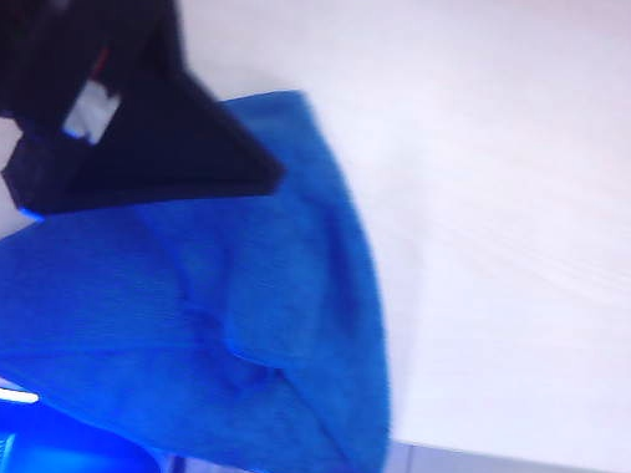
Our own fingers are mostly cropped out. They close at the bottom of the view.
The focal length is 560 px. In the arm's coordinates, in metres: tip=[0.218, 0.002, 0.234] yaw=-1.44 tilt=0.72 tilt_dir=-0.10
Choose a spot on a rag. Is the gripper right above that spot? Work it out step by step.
Rag: at (209, 310)
Going straight down, the gripper lands at: (248, 374)
Offset right in the image ≈ -0.021 m
Offset up in the image ≈ 0.031 m
Image right, in the arm's axes = (cos(yaw), sin(yaw)) = (cos(-1.44), sin(-1.44)) = (0.130, -0.991)
Image up, in the arm's axes = (-sin(yaw), cos(yaw)) = (0.991, 0.130)
Move = offset right × image right + offset up × image up = -0.021 × (0.130, -0.991) + 0.031 × (0.991, 0.130) = (0.028, 0.025) m
New position = tip + move = (0.218, 0.002) + (0.028, 0.025) = (0.246, 0.027) m
Length of the move = √(0.028² + 0.025²) = 0.038 m
Lined up (within 0.02 m)? 0.038 ≥ 0.02, so no
